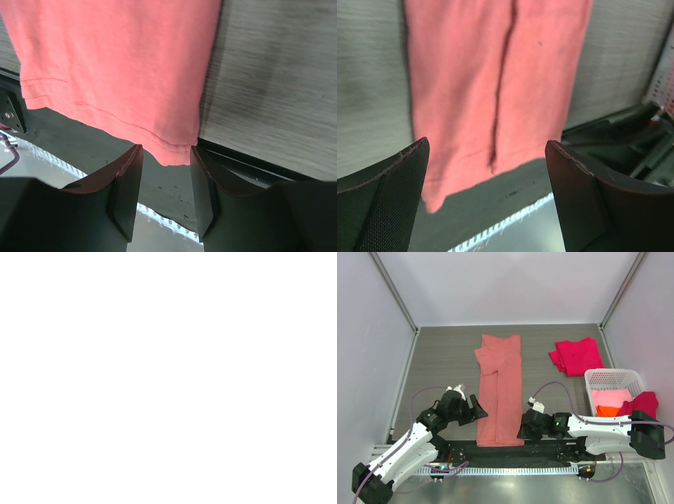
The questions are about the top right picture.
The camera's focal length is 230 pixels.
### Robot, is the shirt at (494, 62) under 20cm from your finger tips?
yep

